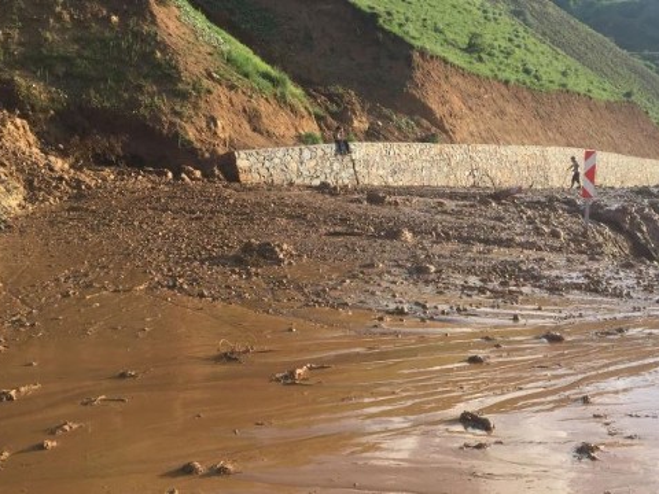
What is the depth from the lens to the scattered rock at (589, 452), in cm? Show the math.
Opposite edges: (575, 446), (601, 450)
True span across the line of sight ≈ 18.3 cm
Apparent span = √((601 - 575)² + (450 - 446)²) = 26 px
Focal length ≈ 780 px
Distance = focal length × true span / apparent span = 780 × 18.3 / 26 = 549.0 cm
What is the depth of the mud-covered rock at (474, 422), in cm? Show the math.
Opposite edges: (458, 418), (494, 425)
True span across the line of sight ≈ 27.0 cm
Apparent span = √((494 - 458)² + (425 - 418)²) = 37 px
Distance = focal length × true span / apparent span = 780 × 27.0 / 37 = 569.2 cm
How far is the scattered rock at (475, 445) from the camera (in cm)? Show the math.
Opposite edges: (461, 445), (489, 445)
True span across the line of sight ≈ 19.4 cm
Apparent span = 489 - 461 = 28 px
Distance = focal length × true span / apparent span = 780 × 19.4 / 28 = 540.4 cm
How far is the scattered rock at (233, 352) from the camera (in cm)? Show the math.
Opposite edges: (218, 343), (255, 350)
True span across the line of sight ≈ 33.3 cm
Apparent span = √((255 - 218)² + (350 - 343)²) = 38 px
Distance = focal length × true span / apparent span = 780 × 33.3 / 38 = 683.5 cm
